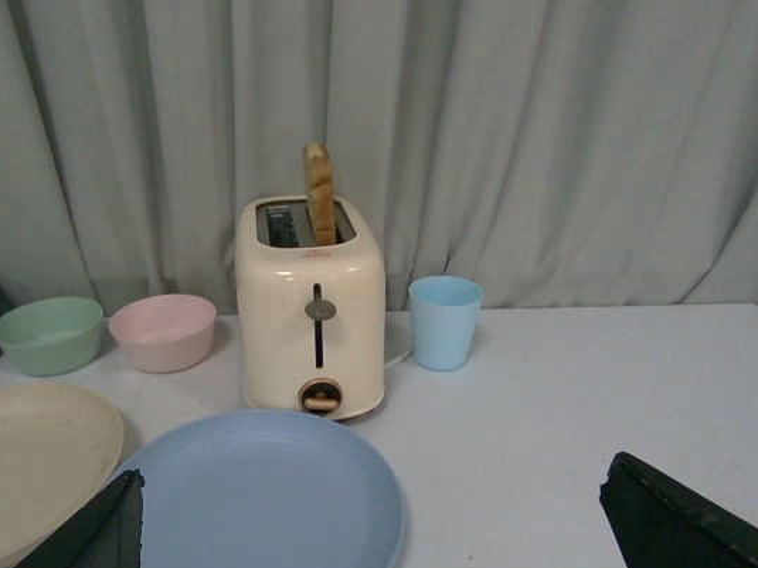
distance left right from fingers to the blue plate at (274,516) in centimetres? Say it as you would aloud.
Left three centimetres.

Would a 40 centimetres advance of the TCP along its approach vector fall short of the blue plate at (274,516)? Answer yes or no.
No.

